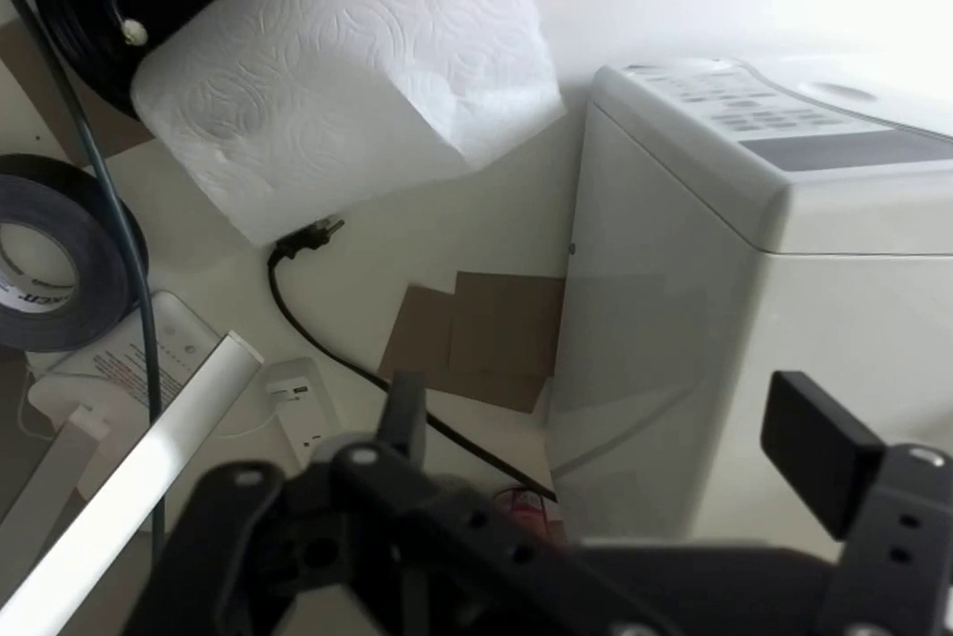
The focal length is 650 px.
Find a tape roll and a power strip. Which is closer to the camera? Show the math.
Tape roll: at (38, 313), depth ≈ 53.4 cm
Power strip: at (296, 389), depth ≈ 61.0 cm
Comparison: 53.4 < 61.0
Closer to the camera: tape roll
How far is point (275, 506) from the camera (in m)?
0.104
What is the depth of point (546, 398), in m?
0.662
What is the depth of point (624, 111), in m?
0.412
